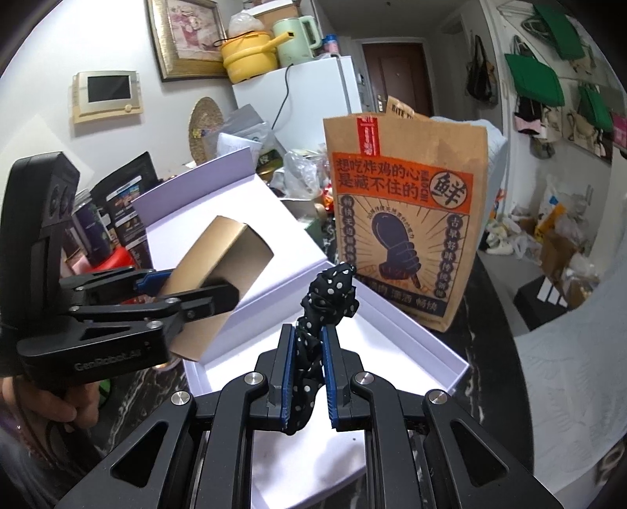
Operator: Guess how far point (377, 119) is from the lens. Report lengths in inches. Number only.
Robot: 6.8
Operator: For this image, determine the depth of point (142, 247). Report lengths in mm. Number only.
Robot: 367
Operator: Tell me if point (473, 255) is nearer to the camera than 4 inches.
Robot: nope
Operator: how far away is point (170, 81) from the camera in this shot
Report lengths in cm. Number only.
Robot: 54.8
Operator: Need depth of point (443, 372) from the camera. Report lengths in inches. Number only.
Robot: 7.7
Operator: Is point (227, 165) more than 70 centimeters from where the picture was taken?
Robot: nope
